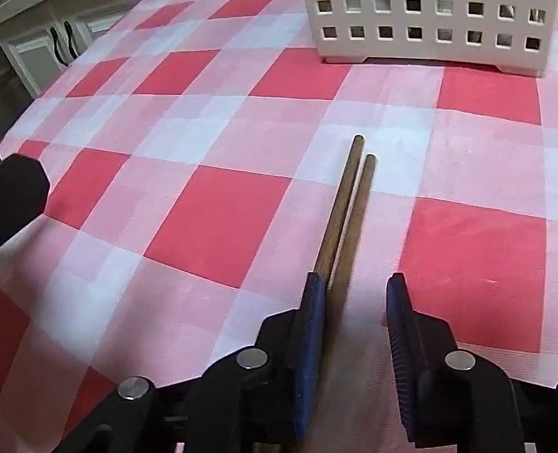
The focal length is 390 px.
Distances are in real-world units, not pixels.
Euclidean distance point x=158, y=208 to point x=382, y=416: 6 inches
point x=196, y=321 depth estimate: 6 inches
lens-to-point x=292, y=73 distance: 9 inches
